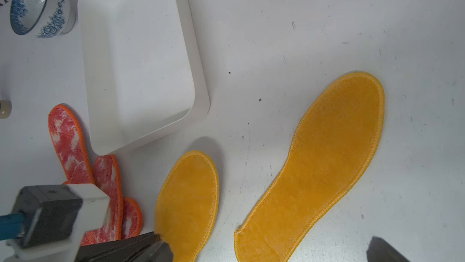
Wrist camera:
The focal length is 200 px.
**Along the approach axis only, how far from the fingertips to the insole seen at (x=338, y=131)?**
5.0 inches

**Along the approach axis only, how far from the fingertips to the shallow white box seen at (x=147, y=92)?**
9.3 inches

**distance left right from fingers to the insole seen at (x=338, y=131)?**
3.5 inches right

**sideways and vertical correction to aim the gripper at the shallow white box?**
6.5 inches left, 0.1 inches up

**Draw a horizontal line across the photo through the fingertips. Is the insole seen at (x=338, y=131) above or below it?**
above

